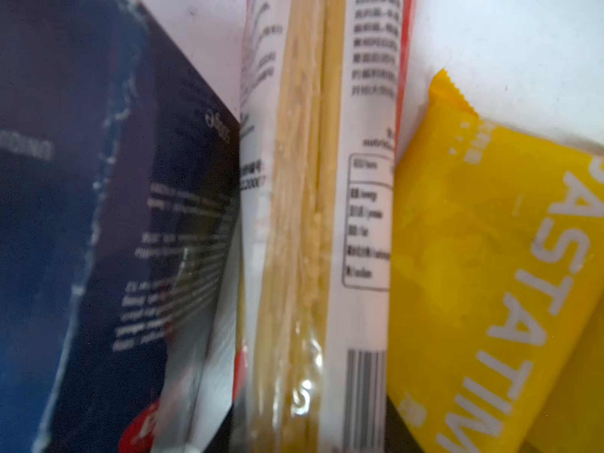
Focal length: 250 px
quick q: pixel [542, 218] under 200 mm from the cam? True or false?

true

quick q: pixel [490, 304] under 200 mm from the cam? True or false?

true

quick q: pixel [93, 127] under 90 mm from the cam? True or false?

true

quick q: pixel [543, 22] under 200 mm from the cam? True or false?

true

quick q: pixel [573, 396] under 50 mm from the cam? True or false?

false

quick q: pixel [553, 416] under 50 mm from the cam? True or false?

false

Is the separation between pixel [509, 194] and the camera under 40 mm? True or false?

false

